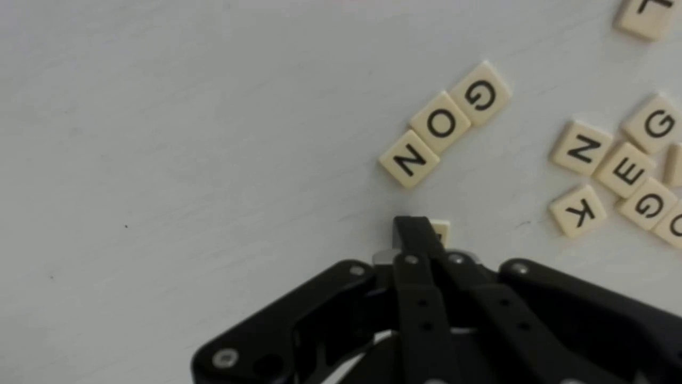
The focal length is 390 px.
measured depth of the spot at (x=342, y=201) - 17 centimeters
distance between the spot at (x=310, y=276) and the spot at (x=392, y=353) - 10 centimeters
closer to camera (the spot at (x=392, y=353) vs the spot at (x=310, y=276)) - the spot at (x=392, y=353)
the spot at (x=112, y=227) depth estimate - 17 centimeters
